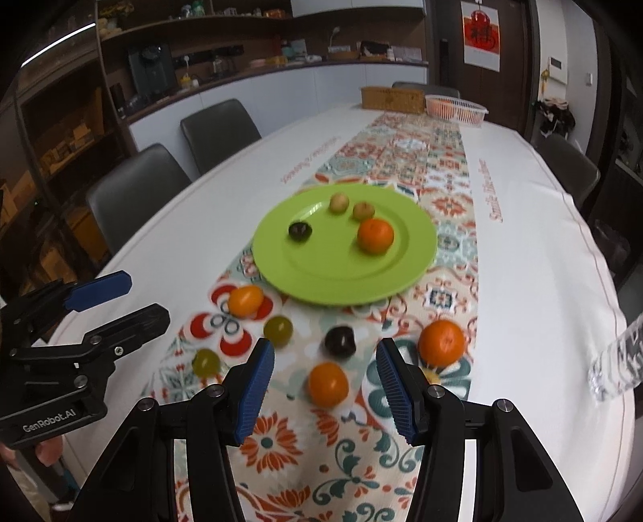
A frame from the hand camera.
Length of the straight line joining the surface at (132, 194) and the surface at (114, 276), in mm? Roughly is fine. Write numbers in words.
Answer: seven hundred fifty-one millimetres
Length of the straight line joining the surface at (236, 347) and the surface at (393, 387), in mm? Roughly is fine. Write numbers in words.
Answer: one hundred seventy-three millimetres
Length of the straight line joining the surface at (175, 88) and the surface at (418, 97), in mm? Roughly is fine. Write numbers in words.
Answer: one thousand two hundred eighty-three millimetres
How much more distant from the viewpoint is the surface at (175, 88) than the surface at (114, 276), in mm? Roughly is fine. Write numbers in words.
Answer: seven hundred seventy-three millimetres
